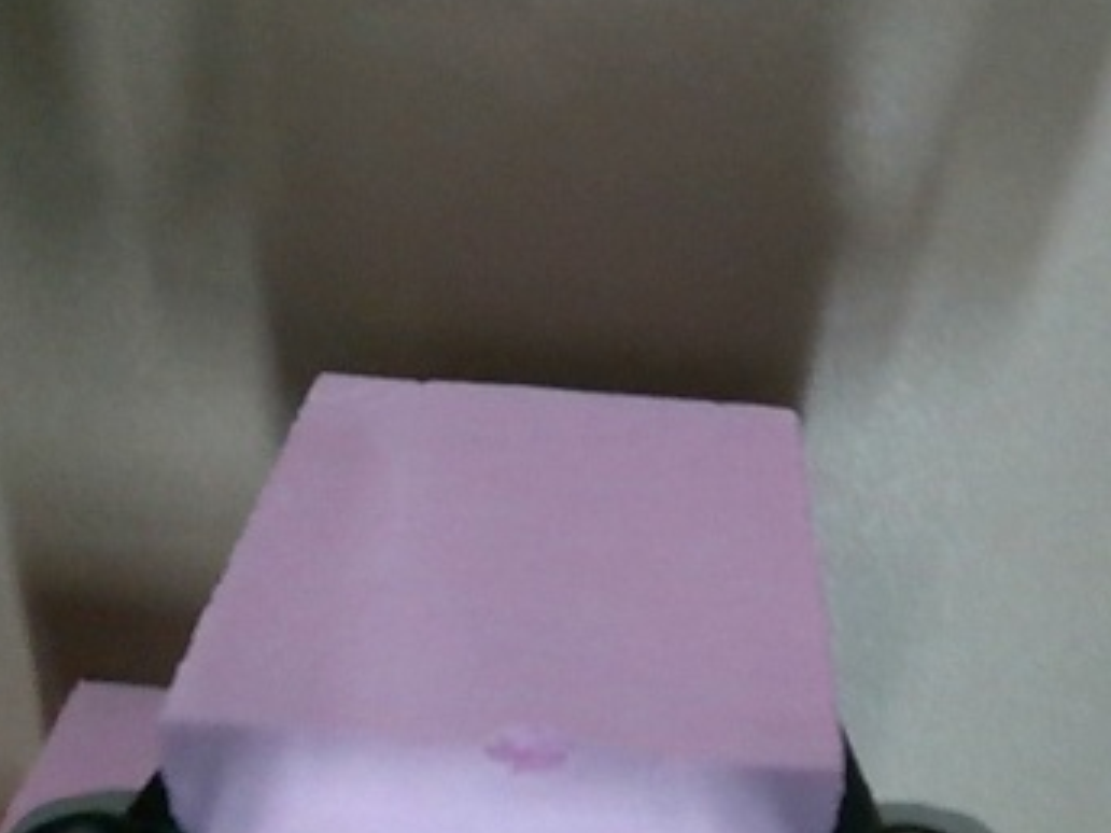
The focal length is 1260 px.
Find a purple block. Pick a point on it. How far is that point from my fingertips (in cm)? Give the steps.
Where the fingertips would meet: pixel (529, 767), depth ≈ 16.4 cm
Purple block: pixel (502, 734), depth ≈ 10.9 cm
Forward = object depth − fingertip depth = 10.9 − 16.4 = -5.5 cm
Right of the fingertips ≈ 0.1 cm
Down from the fingertips ≈ -2.4 cm
Straight-line distance = √(forward² + right² + down²) = √((-5.5)² + 0.1² + (-2.4)²) = 6.0 cm
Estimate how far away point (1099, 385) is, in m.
0.16
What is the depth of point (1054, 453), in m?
0.17
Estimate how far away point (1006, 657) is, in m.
0.19
